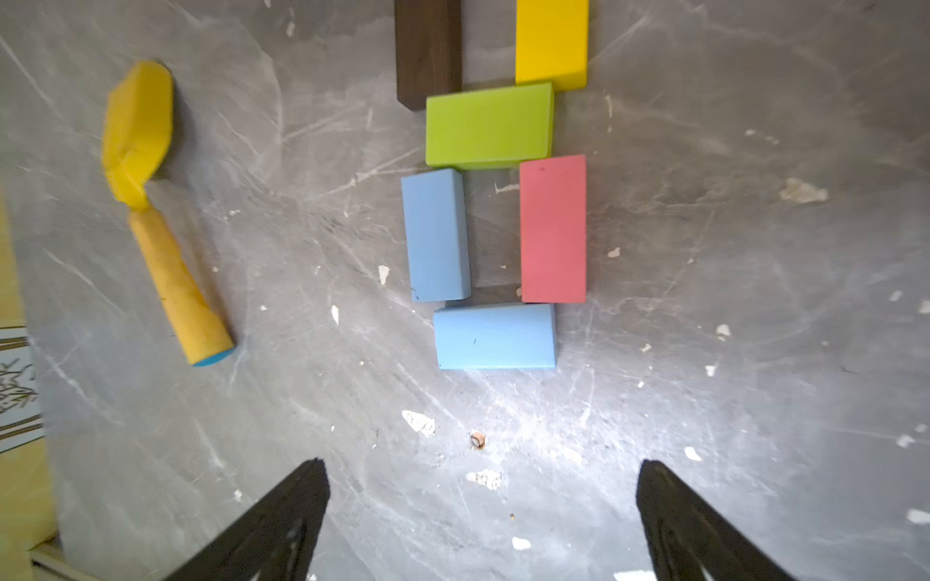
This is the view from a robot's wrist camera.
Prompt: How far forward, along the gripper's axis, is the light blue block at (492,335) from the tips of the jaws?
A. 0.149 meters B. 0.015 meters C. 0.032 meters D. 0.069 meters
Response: D. 0.069 meters

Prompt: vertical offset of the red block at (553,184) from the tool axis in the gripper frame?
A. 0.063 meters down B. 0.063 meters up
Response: B. 0.063 meters up

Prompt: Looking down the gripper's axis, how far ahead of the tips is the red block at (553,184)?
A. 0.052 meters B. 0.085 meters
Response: B. 0.085 meters

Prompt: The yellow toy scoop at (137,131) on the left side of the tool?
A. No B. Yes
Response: B. Yes

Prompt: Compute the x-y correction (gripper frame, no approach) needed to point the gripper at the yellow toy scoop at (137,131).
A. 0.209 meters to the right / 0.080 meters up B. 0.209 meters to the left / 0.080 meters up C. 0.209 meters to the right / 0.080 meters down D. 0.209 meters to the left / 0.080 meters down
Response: B. 0.209 meters to the left / 0.080 meters up

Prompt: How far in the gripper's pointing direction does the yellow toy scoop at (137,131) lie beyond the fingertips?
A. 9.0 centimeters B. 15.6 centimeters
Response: B. 15.6 centimeters

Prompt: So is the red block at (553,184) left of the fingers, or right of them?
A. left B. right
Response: B. right

